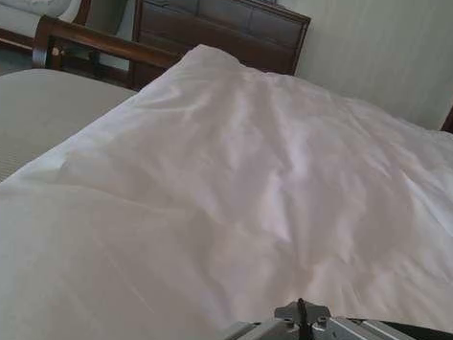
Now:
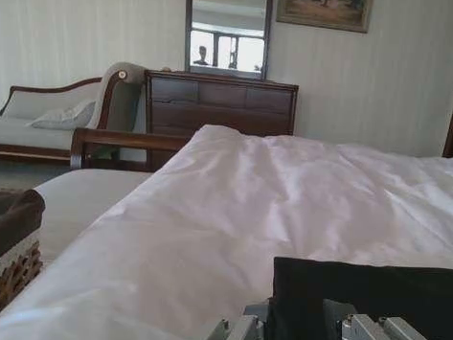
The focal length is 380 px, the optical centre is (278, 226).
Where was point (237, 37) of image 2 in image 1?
out of view
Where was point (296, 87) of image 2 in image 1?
[307, 19]
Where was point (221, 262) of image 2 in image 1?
[195, 278]
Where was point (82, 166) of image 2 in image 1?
[47, 64]
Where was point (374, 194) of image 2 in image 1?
[391, 178]
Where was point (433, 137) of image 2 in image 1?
[438, 105]
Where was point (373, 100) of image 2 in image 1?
[387, 51]
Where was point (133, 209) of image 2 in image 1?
[78, 162]
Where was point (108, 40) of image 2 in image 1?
out of view
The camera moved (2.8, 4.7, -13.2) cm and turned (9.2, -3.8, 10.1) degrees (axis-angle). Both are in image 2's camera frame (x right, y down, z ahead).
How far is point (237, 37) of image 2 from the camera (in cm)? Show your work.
In image 1: out of view, so can't triangulate
Estimated depth: about 316.4 cm
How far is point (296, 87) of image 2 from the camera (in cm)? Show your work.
In image 1: (307, 19)
Lens distortion: small
Corrected for the turn = (307, 19) rotated by (-9.2, 3.8, -10.1) degrees = (300, 88)
Parallax in x = 300 - 296 = 4 px, too small to triangulate
Estimated depth: about 291.1 cm
